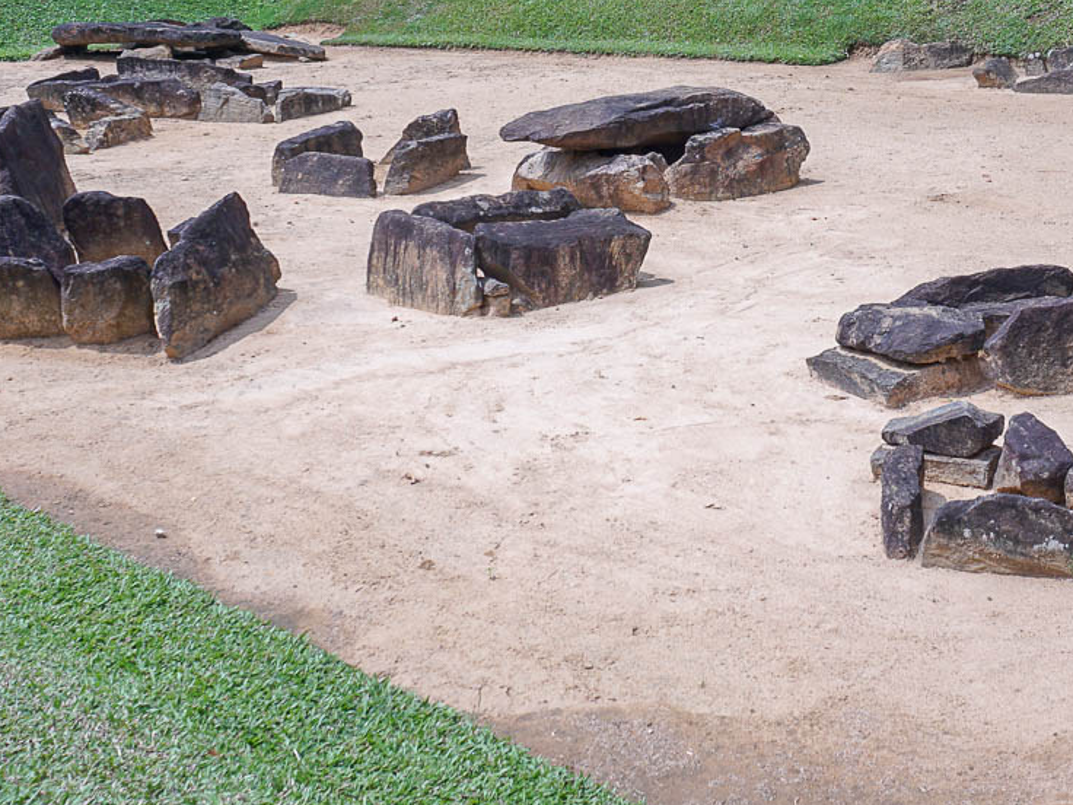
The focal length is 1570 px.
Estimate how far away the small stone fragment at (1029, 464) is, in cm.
482.4
